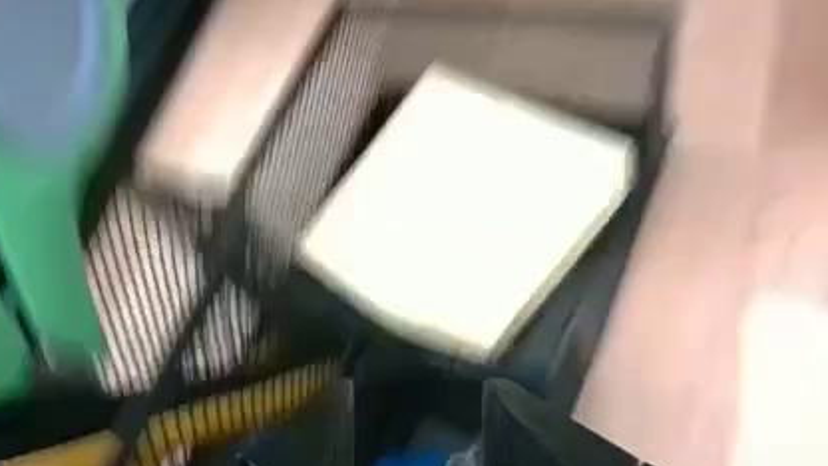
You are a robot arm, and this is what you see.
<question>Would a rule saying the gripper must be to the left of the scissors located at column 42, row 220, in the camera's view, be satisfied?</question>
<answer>no</answer>
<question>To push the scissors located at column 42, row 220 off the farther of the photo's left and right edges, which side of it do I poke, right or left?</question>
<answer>left</answer>
